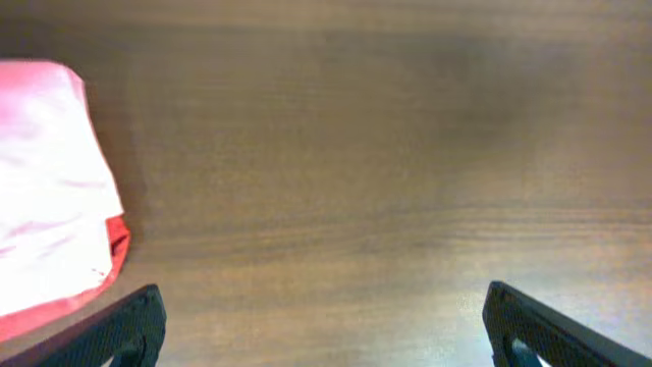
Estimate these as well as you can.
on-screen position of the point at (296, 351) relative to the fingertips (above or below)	below
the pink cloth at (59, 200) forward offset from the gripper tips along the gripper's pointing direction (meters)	0.181
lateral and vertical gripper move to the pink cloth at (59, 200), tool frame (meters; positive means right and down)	(-0.235, 0.068)
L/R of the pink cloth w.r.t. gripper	left
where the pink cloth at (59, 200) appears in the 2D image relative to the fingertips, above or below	above
